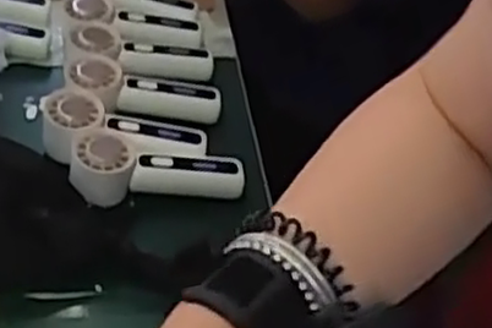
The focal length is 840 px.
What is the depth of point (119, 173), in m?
0.751
